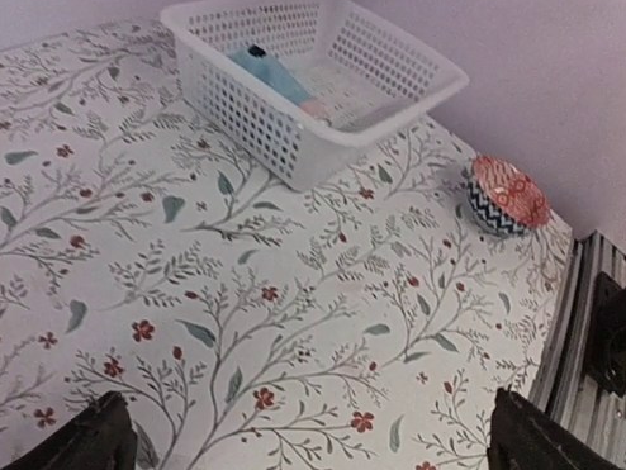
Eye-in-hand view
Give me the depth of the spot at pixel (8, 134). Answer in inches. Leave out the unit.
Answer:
13.6
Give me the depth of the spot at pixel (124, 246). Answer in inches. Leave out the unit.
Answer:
12.6
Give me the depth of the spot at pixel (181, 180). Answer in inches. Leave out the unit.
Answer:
15.3
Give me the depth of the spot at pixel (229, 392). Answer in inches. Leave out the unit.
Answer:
10.9
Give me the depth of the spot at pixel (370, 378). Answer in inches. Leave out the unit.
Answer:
12.6
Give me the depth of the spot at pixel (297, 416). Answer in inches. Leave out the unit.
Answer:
11.1
